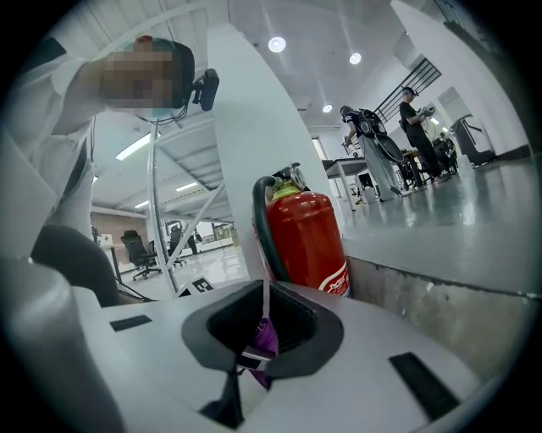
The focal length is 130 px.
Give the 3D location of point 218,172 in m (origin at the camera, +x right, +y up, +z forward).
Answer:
(-0.488, 0.421, 1.171)

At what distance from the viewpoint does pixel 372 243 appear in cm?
19.1

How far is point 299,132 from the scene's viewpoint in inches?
11.98

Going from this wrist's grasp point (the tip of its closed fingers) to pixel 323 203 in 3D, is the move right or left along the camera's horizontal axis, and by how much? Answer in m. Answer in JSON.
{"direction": "right", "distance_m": 0.077}

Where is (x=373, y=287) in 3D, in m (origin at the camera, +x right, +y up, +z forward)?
(0.141, -0.097, 0.128)

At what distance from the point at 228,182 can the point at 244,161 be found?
0.062m

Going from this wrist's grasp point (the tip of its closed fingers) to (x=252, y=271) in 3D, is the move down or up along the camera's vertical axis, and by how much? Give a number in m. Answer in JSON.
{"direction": "down", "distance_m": 0.069}

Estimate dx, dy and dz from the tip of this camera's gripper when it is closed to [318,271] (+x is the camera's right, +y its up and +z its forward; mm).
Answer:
(64, -11, 29)

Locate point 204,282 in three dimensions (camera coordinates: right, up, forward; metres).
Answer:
(-0.110, -0.115, 0.190)

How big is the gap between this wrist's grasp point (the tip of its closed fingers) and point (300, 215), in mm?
78

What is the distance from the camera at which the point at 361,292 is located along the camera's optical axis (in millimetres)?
152

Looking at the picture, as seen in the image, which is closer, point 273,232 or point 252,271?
point 273,232

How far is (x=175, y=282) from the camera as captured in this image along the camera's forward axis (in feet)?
1.614

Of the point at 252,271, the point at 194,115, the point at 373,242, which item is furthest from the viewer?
the point at 194,115

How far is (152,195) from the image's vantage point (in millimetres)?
491

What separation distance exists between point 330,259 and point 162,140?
92.5cm

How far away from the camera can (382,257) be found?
0.130 meters

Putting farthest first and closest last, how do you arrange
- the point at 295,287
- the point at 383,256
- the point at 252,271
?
1. the point at 252,271
2. the point at 383,256
3. the point at 295,287

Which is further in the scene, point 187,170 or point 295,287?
point 187,170

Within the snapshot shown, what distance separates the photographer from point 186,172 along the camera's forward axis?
942 mm

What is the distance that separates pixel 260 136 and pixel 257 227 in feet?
0.917

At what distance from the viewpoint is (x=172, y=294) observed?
45.3 cm

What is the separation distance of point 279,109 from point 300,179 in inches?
11.30

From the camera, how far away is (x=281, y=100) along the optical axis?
0.316 metres

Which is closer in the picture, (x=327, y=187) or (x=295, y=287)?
(x=295, y=287)

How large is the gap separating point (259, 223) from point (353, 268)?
0.537ft

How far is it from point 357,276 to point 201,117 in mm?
1425
